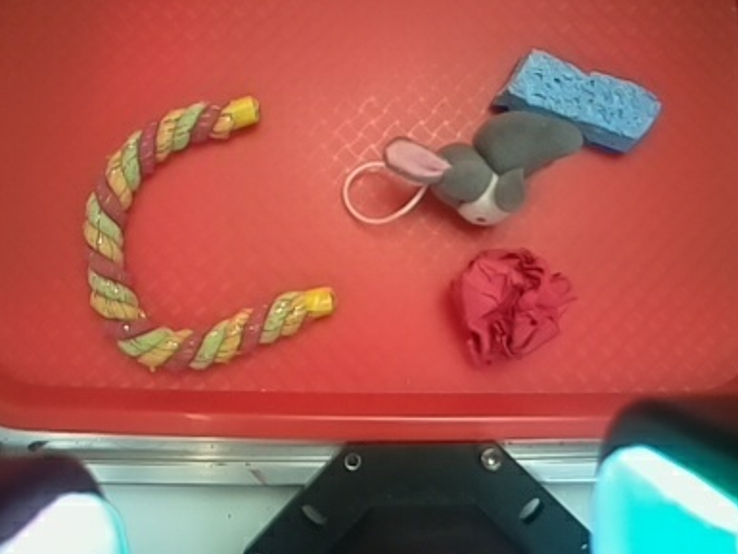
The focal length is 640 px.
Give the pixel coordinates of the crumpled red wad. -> (510,303)
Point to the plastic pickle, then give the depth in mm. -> Can't see any plastic pickle.
